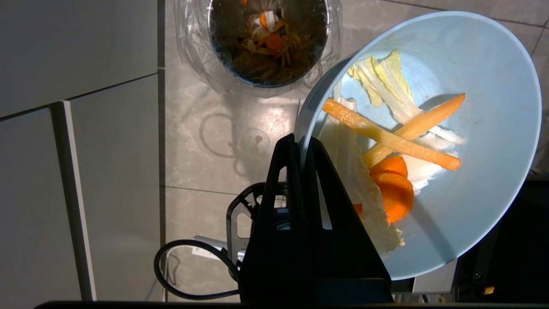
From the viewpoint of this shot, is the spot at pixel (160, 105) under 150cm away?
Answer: Yes.
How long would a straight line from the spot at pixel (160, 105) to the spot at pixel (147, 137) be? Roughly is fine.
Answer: The distance is about 16cm.
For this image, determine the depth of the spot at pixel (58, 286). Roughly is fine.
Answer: 38cm.
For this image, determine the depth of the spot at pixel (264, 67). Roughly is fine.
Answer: It's roughly 56cm from the lens.
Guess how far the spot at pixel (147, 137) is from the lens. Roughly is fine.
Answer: Estimated at 63cm.
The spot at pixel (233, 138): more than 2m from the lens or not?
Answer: No.
